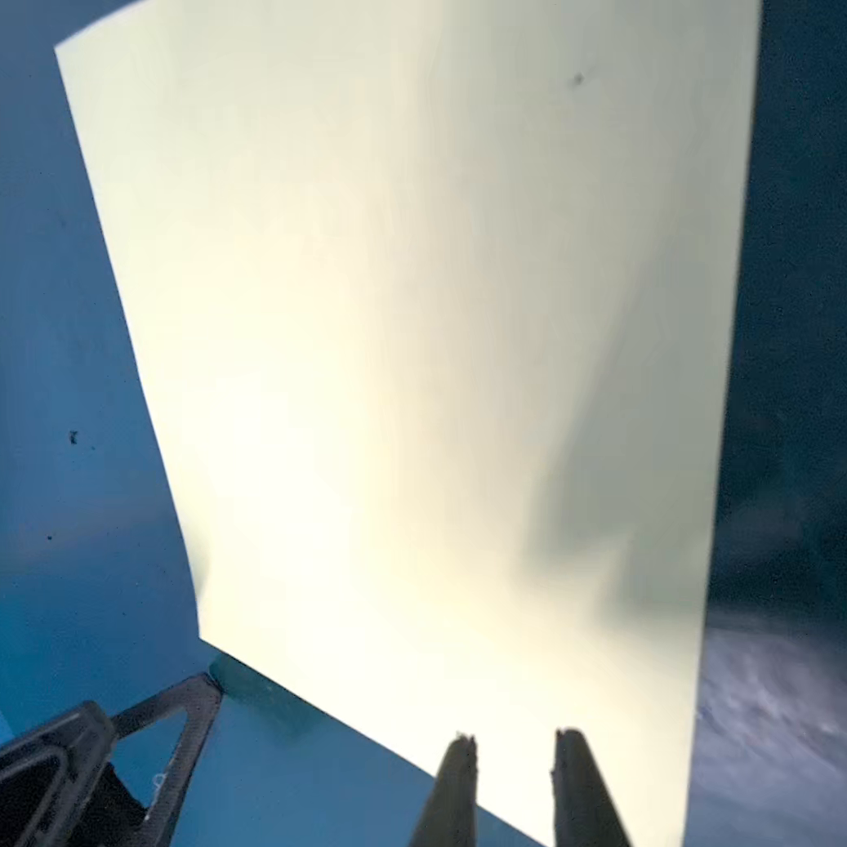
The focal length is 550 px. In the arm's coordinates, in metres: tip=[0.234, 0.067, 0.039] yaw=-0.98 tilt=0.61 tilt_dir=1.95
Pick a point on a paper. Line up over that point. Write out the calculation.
Paper: at (422, 202)
Spot straight below the gripper: (572, 667)
Error right in the picture ≈ -0.035 m
Error up in the picture ≈ 0.086 m
Picture right, in the arm's axes = (cos(yaw), sin(yaw)) = (cos(-0.98), sin(-0.98)) = (0.557, -0.830)
Picture up, in the arm's axes = (-sin(yaw), cos(yaw)) = (0.830, 0.557)
Move = error right · picture right + error up · picture up = -0.035 · (0.557, -0.830) + 0.086 · (0.830, 0.557) = (0.052, 0.077) m
New position = tip + move = (0.234, 0.067) + (0.052, 0.077) = (0.286, 0.144) m
Distance to move = √(0.052² + 0.077²) = 0.093 m
Lined up already (within 0.02 m)? 0.093 ≥ 0.02, so no
